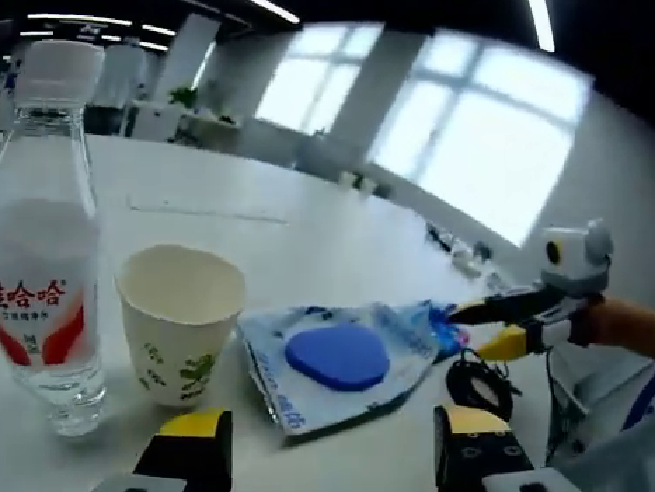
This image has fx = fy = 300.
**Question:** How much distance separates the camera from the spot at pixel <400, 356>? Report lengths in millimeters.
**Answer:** Approx. 285 millimeters.

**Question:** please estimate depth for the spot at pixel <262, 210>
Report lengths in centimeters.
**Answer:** Approx. 56.6 centimeters.

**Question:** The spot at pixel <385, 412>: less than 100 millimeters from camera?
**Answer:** No.

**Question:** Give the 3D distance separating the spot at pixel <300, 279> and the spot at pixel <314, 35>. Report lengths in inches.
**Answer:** Approx. 177.3 inches.

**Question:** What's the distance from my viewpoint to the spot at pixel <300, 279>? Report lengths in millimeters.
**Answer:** Approx. 376 millimeters.

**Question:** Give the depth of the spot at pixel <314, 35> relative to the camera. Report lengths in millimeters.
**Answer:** Approx. 3579 millimeters.

